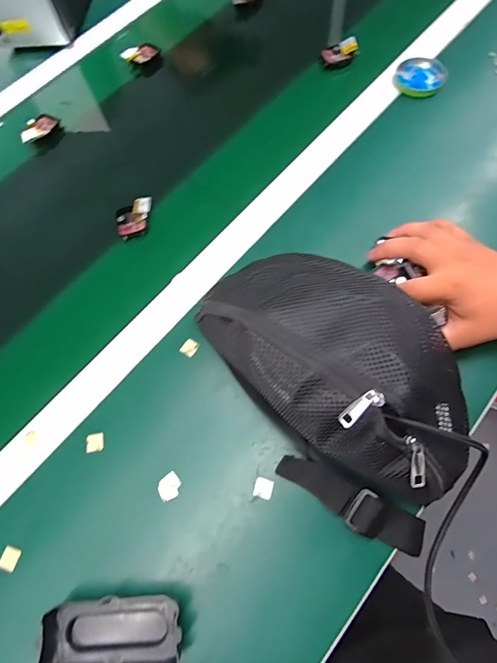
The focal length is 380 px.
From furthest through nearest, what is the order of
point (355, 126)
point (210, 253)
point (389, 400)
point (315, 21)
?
point (315, 21)
point (355, 126)
point (210, 253)
point (389, 400)

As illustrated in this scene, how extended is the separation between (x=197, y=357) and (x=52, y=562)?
0.752 ft

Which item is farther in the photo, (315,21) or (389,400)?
(315,21)

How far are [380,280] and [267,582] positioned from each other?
0.284m

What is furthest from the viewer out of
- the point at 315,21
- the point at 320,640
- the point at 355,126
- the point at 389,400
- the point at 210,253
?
the point at 315,21

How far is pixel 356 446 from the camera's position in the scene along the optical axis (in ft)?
1.013

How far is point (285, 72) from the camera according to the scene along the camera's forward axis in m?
1.164

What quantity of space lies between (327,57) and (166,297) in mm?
438

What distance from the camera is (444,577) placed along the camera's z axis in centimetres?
92.2

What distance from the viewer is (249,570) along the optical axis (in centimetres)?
33.3

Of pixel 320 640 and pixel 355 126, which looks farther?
pixel 355 126

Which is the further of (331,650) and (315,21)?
(315,21)

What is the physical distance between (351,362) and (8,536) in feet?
1.143

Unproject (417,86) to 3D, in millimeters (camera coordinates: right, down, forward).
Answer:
(233, -340, 525)

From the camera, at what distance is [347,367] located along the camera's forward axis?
0.301 meters

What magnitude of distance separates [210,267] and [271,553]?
0.999 feet

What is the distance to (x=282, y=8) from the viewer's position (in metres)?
1.031

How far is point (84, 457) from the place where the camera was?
37.1 centimetres

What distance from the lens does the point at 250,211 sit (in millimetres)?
478

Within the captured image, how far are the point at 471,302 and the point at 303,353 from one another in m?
0.173

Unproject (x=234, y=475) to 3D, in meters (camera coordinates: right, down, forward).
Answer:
(-0.014, 0.138, 0.363)

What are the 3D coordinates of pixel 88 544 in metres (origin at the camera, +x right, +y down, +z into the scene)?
(-0.148, 0.197, 0.350)

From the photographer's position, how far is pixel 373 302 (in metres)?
0.326
